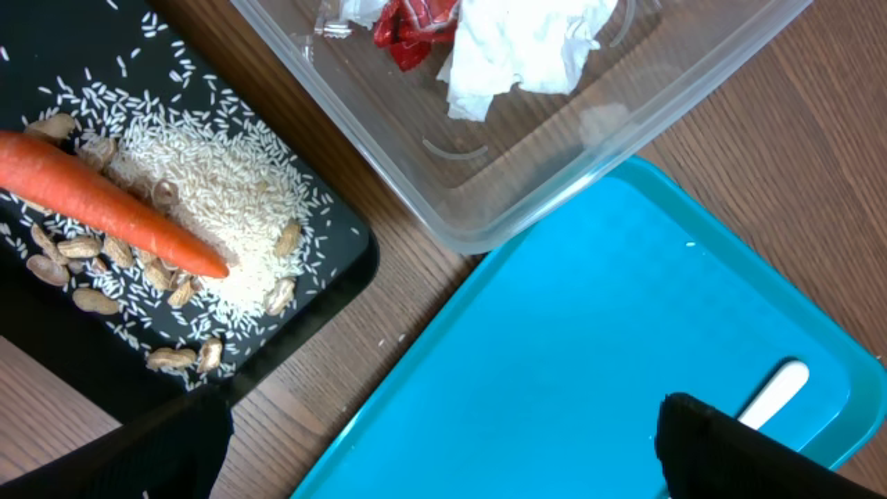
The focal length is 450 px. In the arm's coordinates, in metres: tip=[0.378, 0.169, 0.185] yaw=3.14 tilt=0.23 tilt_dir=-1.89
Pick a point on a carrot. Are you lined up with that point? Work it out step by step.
Carrot: pixel (45, 175)
Where the gripper would land: (422, 231)
Error right in the image ≈ -0.191 m
Error up in the image ≈ 0.037 m
Image right, in the arm's axes = (cos(yaw), sin(yaw)) = (cos(3.14), sin(3.14)) = (-1.000, 0.002)
Image up, in the arm's axes = (-sin(yaw), cos(yaw)) = (-0.002, -1.000)
Move = error right × image right + error up × image up = -0.191 × (-1.000, 0.002) + 0.037 × (-0.002, -1.000) = (0.191, -0.037) m
New position = tip + move = (0.378, 0.169) + (0.191, -0.037) = (0.569, 0.132) m
Length of the move = √(0.191² + (-0.037)²) = 0.195 m
Lined up (within 0.02 m)? 0.195 ≥ 0.02, so no
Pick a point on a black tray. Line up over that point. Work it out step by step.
Black tray: pixel (65, 36)
Where the gripper would land: (422, 231)
Error right in the image ≈ -0.189 m
Error up in the image ≈ 0.108 m
Image right, in the arm's axes = (cos(yaw), sin(yaw)) = (cos(3.14), sin(3.14)) = (-1.000, 0.002)
Image up, in the arm's axes = (-sin(yaw), cos(yaw)) = (-0.002, -1.000)
Move = error right × image right + error up × image up = -0.189 × (-1.000, 0.002) + 0.108 × (-0.002, -1.000) = (0.189, -0.108) m
New position = tip + move = (0.378, 0.169) + (0.189, -0.108) = (0.567, 0.061) m
Length of the move = √(0.189² + (-0.108)²) = 0.218 m
Lined up before moving (within 0.02 m)? 0.218 ≥ 0.02, so no
